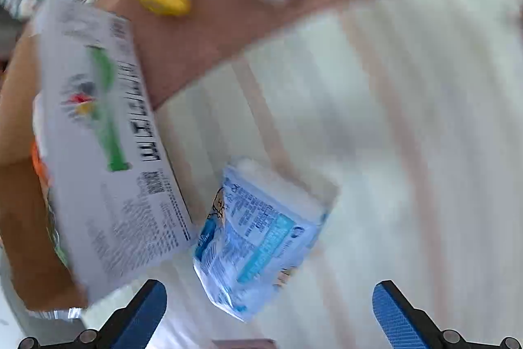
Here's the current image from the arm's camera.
From the viewpoint of this photo, the counter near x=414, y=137 is 14.1cm away.
Measured across, the blue pack comes to 7.2cm.
Seen from the camera, the blue pack lies at a depth of 15.1cm.
